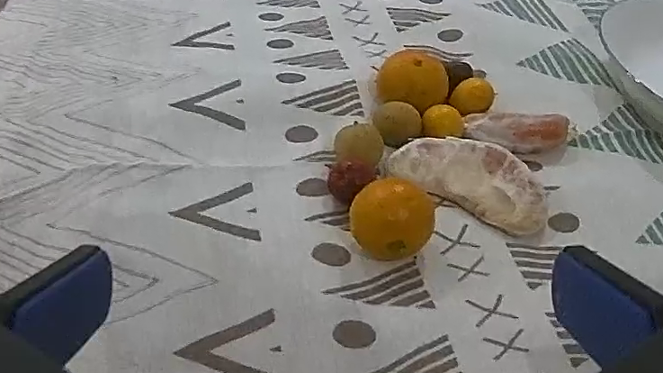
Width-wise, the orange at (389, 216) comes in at 3.9 cm.
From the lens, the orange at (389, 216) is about 29.6 cm away.
